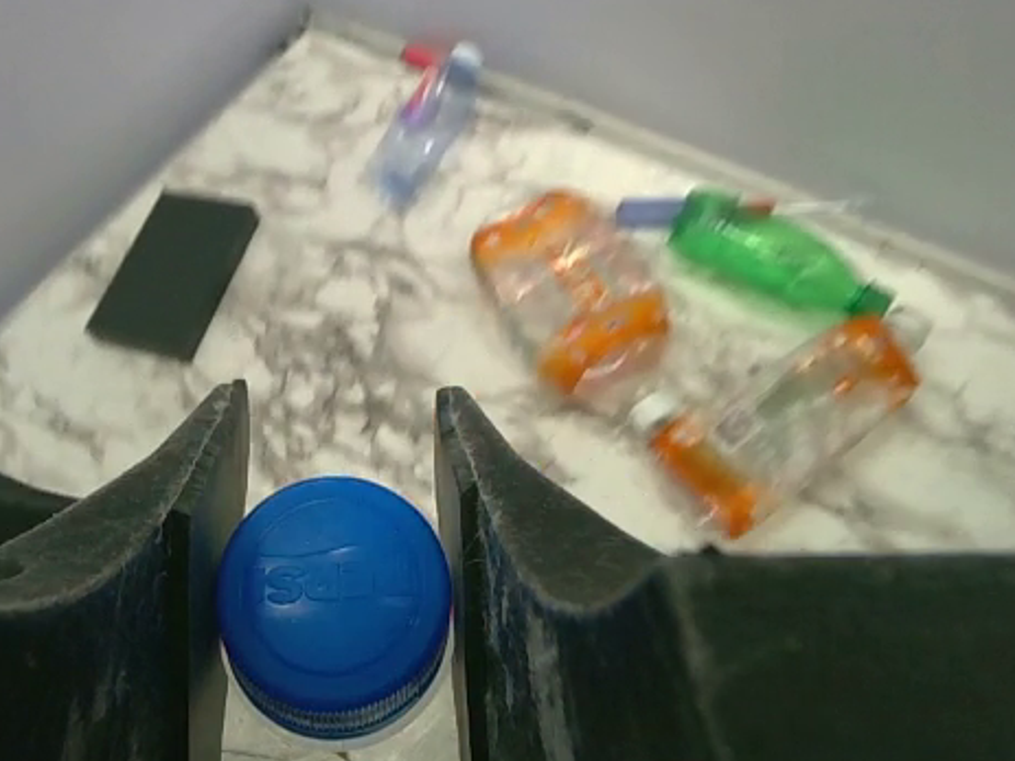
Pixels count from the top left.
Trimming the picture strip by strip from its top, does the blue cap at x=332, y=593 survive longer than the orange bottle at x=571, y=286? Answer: yes
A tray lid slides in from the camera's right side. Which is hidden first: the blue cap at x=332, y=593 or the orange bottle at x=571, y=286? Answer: the orange bottle
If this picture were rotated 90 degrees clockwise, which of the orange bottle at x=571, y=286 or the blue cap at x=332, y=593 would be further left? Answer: the blue cap
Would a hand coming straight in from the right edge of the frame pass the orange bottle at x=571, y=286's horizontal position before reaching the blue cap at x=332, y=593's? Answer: yes
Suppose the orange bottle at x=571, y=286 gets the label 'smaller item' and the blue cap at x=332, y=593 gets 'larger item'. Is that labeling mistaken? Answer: yes
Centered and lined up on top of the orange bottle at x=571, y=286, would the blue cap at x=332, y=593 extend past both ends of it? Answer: no
